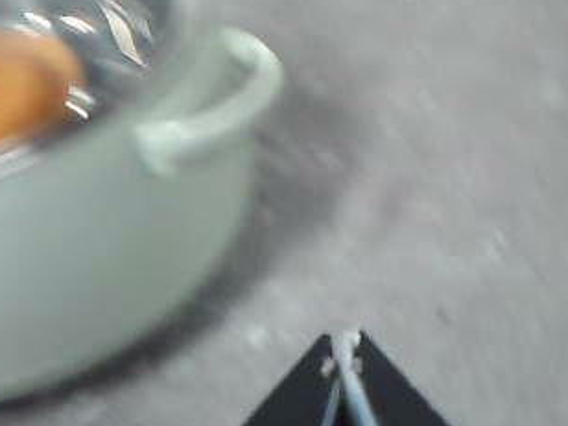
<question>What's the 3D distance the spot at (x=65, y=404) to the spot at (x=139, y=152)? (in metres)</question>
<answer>0.131 metres</answer>
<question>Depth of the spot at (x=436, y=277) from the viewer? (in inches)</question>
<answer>15.9 inches</answer>
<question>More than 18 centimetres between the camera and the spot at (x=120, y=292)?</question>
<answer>Yep</answer>
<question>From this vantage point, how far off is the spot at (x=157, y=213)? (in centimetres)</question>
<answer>34.3 centimetres</answer>
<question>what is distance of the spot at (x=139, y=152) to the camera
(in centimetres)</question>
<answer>32.3 centimetres</answer>
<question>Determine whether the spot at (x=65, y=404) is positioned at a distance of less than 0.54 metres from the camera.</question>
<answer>Yep</answer>
